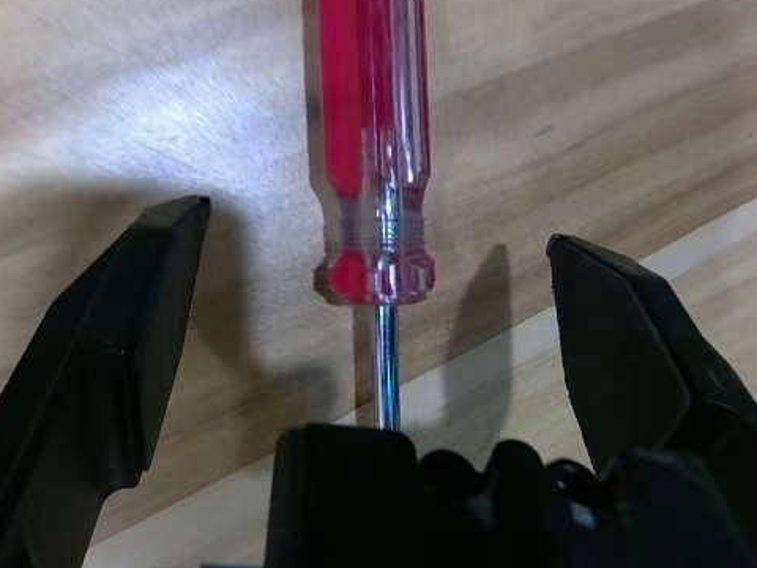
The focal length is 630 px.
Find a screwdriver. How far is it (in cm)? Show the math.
Pixel: (371, 164)
Edges: (325, 152), (429, 148)
Apparent span = √((429 - 325)² + (152 - 148)²) = 104 px
True span ≈ 2.0 cm
Distance from the camera = focal length · true span / apparent span = 630 · 2.0 / 104 = 12.1 cm
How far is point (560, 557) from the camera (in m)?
0.05
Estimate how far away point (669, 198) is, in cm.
14.6
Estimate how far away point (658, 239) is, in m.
0.14
